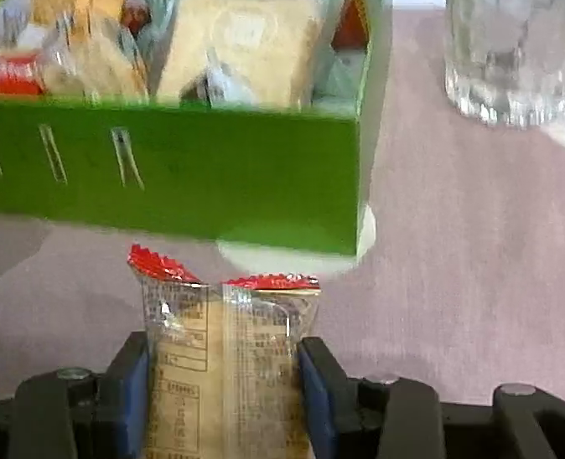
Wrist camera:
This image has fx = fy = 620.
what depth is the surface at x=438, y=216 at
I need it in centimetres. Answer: About 26.7 centimetres.
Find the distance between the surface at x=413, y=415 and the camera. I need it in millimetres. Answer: About 85 millimetres.
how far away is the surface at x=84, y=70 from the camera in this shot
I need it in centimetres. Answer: About 23.3 centimetres.
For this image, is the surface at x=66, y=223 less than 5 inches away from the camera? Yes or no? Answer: No.
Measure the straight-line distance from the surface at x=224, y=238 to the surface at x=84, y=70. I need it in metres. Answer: About 0.090 metres.
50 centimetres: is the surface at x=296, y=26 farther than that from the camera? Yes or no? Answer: No.
